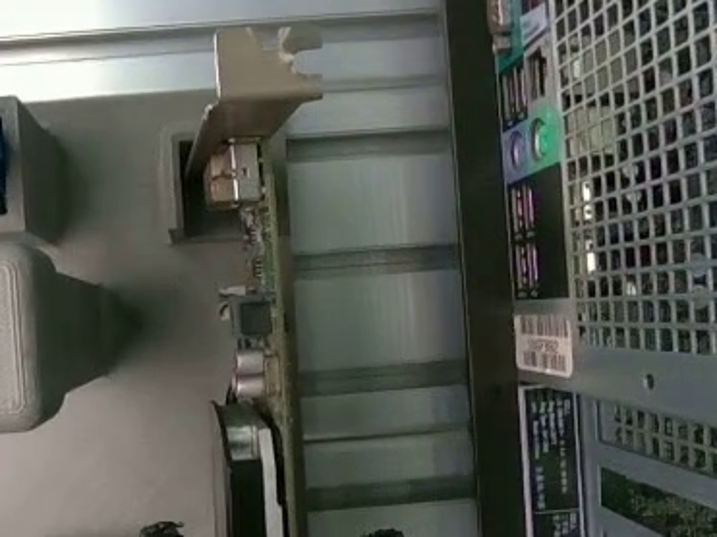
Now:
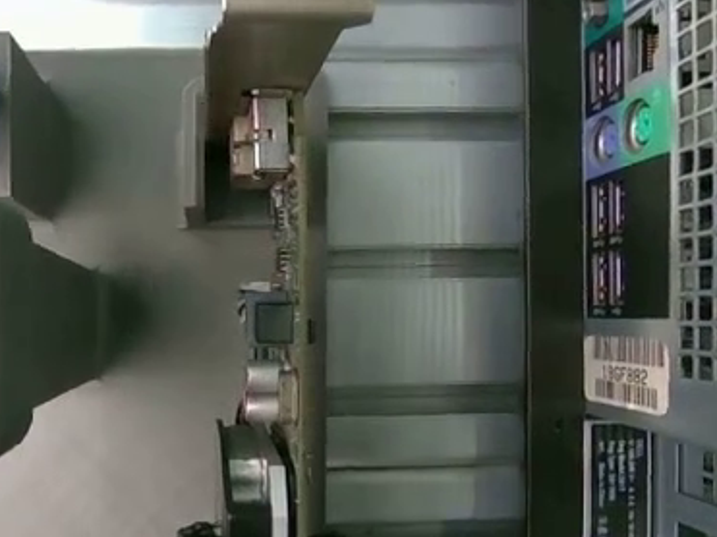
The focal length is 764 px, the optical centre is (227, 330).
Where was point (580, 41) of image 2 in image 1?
[495, 67]
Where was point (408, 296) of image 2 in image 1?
[365, 290]
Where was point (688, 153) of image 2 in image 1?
[572, 163]
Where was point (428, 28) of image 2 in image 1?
[368, 61]
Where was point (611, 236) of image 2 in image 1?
[527, 231]
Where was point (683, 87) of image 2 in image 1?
[566, 109]
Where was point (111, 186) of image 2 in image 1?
[107, 213]
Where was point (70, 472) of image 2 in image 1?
[87, 457]
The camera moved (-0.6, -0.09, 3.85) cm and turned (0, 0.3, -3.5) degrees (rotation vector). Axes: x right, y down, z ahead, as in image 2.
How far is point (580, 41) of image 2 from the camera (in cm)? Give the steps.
Same point in image 1: (495, 67)
Lens distortion: small
Without the rotation = (495, 67) rotated by (0, -0.3, 3.5) degrees = (506, 84)
Disparity in x = 506 − 580 = -74 px
Pixels from centre = 506 − 227 = 279 px
Depth = (focal length × move right − pixels from centre × move ahead) ÷ disparity = (764 × (-0.6) − 279 × 3.85) ÷ (-74) = (-458.4 − 1074.15) ÷ (-74) = -1532.55 ÷ (-74) = 20.7 cm
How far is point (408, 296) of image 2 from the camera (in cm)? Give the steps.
Same point in image 1: (365, 290)
Lens distortion: small
Without the rotation = (365, 290) rotated by (0, -0.3, 3.5) degrees = (363, 298)
Disparity in x = 363 − 408 = -45 px
Pixels from centre = 363 − 227 = 136 px
Depth = (focal length × move right − pixels from centre × move ahead) ÷ disparity = (764 × (-0.6) − 136 × 3.85) ÷ (-45) = (-458.4 − 523.6) ÷ (-45) = -982 ÷ (-45) = 21.8 cm
